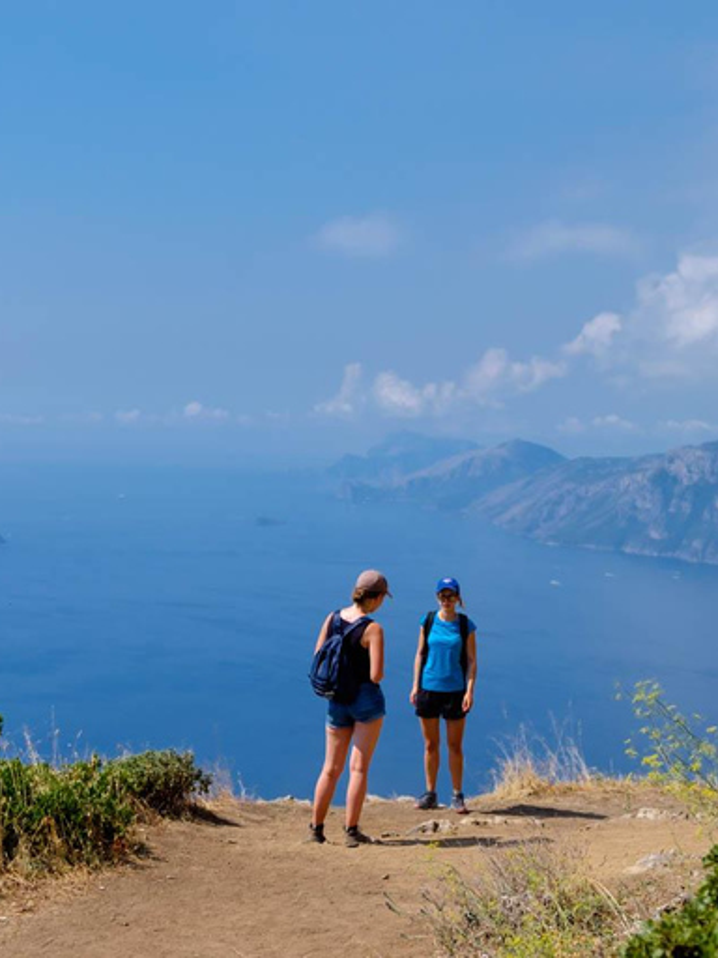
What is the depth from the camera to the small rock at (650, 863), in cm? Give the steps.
Edges: (626, 869), (682, 855)
Real size parallel to the image plane ~ 34.3 cm
Size in pixels = sqrt((682 - 626)**2 + (869 - 855)**2) = 58 px
Focal length ~ 950 px
Depth = focal length * real size / size in pixels = 950 * 34.3 / 58 = 561.8 cm
